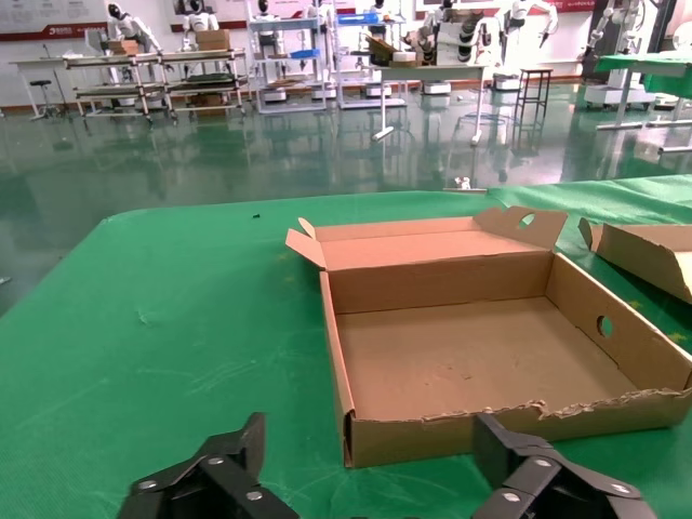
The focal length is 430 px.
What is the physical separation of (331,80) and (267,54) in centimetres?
75.8

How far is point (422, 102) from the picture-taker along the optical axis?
507.4cm

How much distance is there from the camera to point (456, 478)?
0.894 feet

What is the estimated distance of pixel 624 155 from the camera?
3.223 m

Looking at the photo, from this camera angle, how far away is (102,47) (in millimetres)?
4549

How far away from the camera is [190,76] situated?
15.794ft

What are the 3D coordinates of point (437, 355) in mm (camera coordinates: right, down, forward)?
(85, 89, 384)

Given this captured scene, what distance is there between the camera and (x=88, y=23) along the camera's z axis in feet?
15.436

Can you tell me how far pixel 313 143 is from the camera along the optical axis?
380.7cm

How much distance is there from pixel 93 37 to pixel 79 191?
2.650 metres

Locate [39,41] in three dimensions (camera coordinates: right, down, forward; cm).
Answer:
(-343.0, -243.8, 474.0)

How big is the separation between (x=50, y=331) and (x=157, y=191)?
2741 millimetres

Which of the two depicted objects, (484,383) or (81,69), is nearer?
(484,383)

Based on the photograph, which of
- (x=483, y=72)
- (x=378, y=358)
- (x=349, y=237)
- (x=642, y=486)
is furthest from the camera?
(x=483, y=72)

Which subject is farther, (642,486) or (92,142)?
(92,142)

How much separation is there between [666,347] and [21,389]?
1.701ft

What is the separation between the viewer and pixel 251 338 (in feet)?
1.370

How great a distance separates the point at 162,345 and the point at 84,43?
575.9cm

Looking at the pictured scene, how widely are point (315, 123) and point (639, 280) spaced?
4264 mm

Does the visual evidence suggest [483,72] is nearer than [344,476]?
No

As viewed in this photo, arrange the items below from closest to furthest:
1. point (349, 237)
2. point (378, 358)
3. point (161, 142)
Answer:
point (378, 358), point (349, 237), point (161, 142)

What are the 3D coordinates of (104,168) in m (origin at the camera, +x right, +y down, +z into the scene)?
(-1.963, -0.734, 3.461)

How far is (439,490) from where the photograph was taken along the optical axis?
26.5cm
